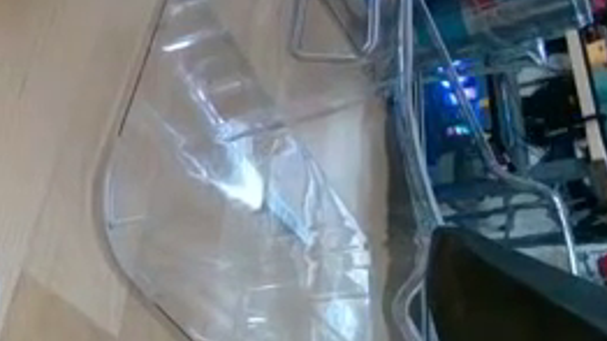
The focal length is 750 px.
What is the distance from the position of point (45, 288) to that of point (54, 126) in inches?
2.05

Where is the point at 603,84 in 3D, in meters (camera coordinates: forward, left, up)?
(3.513, -1.224, 0.366)

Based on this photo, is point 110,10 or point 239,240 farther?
point 239,240

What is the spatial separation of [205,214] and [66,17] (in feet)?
0.33

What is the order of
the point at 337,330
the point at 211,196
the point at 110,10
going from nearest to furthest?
1. the point at 110,10
2. the point at 211,196
3. the point at 337,330

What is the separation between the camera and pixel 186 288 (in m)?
0.28

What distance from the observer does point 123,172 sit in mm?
259

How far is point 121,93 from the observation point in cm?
26.7

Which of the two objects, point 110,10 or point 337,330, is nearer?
point 110,10

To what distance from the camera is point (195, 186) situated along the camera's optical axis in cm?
30.0

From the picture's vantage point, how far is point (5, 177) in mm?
205

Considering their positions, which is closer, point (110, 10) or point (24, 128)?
point (24, 128)

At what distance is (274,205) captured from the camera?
0.37 metres

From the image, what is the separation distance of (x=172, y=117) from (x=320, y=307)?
5.54 inches

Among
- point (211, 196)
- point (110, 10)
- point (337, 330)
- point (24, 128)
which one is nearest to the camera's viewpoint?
point (24, 128)

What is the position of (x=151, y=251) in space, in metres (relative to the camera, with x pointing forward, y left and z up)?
(0.264, 0.054, -0.029)

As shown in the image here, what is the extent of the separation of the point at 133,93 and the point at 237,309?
100 millimetres

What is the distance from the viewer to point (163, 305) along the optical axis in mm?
263

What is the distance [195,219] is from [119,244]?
0.170 ft

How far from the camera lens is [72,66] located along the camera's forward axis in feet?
0.80

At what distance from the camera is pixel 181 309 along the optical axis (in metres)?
0.27

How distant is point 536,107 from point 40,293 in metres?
3.58

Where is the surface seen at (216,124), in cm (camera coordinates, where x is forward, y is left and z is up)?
(32.9, 3.9, 2.0)
